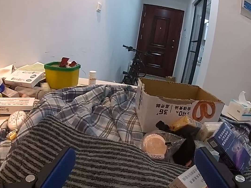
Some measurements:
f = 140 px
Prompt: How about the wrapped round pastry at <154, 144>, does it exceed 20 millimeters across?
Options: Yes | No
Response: Yes

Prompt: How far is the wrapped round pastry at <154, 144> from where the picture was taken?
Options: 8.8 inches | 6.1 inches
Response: 8.8 inches

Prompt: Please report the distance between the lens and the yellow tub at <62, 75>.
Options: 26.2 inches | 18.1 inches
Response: 18.1 inches

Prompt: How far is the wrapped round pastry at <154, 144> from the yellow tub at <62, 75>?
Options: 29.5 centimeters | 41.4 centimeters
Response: 41.4 centimeters

